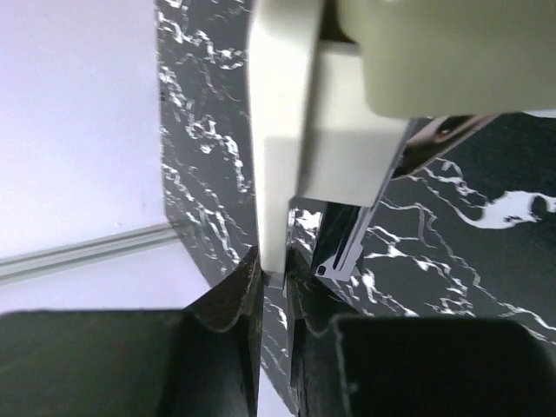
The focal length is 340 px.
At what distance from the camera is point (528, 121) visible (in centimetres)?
13.8

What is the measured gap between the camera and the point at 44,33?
1.432 ft

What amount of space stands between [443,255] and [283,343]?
22.4 centimetres

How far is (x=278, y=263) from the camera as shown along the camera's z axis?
0.113 m

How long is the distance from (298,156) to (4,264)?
2.153ft

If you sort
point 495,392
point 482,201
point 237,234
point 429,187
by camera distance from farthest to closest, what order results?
point 237,234, point 429,187, point 482,201, point 495,392

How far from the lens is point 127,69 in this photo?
51.0cm

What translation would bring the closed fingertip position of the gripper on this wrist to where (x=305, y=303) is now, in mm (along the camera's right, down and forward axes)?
(9, 5, -61)

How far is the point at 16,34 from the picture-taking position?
42.3cm

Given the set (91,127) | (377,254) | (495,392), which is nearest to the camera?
(495,392)

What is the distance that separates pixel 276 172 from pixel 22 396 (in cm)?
5.1

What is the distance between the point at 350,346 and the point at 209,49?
1.269ft

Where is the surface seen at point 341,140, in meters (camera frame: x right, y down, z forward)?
(0.011, -0.013, 0.061)

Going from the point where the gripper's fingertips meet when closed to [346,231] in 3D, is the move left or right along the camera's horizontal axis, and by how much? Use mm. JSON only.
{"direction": "right", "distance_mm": 24}

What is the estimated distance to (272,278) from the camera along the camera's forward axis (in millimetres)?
124

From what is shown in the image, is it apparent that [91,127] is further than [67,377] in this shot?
Yes

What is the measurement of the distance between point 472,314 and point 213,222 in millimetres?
344

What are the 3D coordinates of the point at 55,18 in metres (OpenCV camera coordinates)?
(-0.291, -0.251, 0.435)

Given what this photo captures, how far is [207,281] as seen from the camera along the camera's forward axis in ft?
1.729

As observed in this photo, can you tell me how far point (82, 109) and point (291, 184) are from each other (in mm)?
547

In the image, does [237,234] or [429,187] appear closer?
[429,187]

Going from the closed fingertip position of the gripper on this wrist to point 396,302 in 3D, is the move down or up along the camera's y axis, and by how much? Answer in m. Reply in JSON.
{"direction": "down", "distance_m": 0.039}

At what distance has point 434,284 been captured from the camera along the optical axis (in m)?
0.190

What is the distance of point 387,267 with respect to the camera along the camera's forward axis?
21.7 cm

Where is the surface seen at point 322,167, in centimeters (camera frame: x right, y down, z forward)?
(0.9, -0.9, 6.7)

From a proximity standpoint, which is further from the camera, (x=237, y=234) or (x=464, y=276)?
(x=237, y=234)

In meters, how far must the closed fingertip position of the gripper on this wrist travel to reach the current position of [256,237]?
0.212
